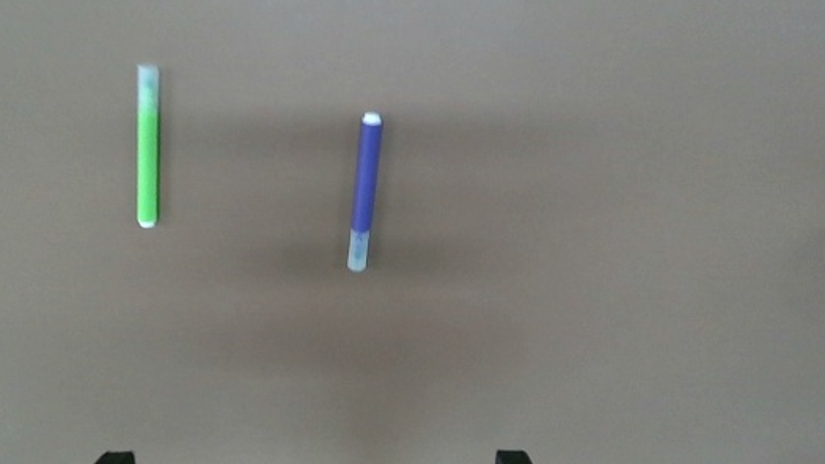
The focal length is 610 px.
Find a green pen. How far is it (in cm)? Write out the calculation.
Location: (146, 71)
Endpoints: (147, 65), (147, 227)
Size in pixels = 227 − 65 = 162 px
Actual size ≈ 13.4 cm
Depth = focal length × actual size / size in pixels = 610 × 13.4 / 162 = 50.5 cm
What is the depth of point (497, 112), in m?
0.473
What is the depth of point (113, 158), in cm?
49.9
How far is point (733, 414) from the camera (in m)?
0.565
